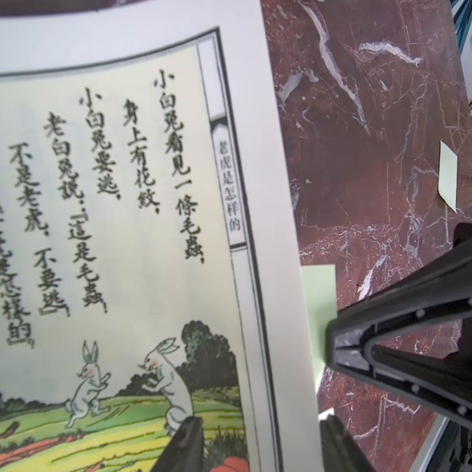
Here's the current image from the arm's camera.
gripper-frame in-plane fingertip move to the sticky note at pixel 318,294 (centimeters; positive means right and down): (2.3, -2.4)
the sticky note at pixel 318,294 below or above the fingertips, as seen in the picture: above
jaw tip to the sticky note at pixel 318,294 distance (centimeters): 4.9
